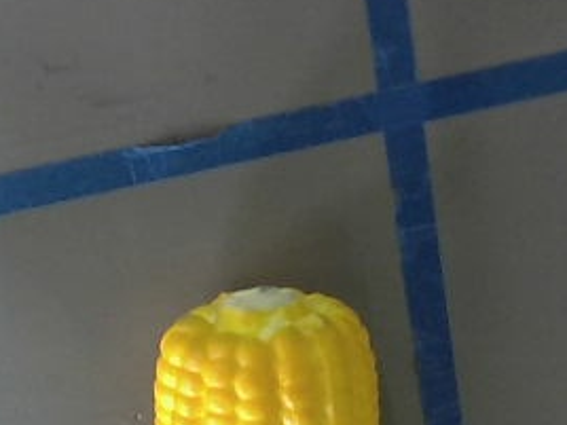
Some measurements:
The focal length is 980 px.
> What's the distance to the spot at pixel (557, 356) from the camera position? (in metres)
0.264 metres
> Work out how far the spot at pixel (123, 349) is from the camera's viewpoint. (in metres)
0.242 metres
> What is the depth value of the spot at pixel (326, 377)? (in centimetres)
20.7 centimetres
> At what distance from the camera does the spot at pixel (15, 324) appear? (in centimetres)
23.5 centimetres
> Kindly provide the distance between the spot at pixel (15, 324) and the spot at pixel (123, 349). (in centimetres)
2.8 centimetres
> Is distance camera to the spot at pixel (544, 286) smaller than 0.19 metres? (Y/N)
N
